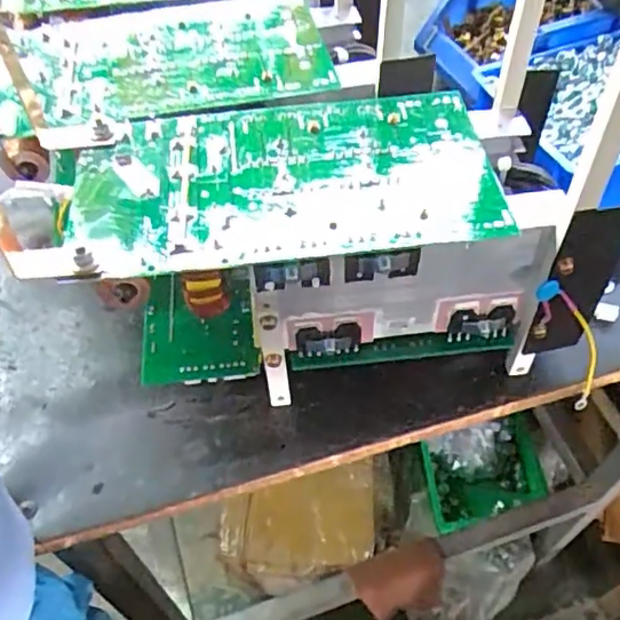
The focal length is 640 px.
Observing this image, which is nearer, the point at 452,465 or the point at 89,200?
the point at 89,200

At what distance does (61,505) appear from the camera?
372 millimetres

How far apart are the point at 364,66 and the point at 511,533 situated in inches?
25.01

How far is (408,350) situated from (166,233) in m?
0.160

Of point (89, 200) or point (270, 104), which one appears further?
point (270, 104)

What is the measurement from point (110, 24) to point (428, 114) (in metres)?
0.232

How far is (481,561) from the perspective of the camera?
1022 millimetres

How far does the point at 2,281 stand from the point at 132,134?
179 millimetres

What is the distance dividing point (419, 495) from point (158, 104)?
2.671 ft

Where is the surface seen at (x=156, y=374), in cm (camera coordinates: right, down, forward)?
(-9.1, 3.8, 37.9)

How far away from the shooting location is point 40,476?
385mm

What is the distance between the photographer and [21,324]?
45.5 cm

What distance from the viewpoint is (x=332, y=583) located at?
0.776 meters

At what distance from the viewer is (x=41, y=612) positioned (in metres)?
0.345

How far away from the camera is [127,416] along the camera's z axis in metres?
0.407

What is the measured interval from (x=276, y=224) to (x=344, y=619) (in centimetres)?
89.5

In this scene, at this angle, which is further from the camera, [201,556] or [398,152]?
[201,556]

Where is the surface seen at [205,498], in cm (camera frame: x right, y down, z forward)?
(-6.2, 11.1, 37.6)

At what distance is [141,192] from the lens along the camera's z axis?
0.341 metres

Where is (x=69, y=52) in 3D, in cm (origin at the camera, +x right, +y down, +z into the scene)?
(-15.9, -17.1, 42.6)

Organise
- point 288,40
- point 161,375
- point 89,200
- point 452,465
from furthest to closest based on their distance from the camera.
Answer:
point 452,465, point 288,40, point 161,375, point 89,200

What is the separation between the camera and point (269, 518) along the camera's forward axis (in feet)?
3.226

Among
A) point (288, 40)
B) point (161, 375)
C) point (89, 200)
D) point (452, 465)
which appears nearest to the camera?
point (89, 200)
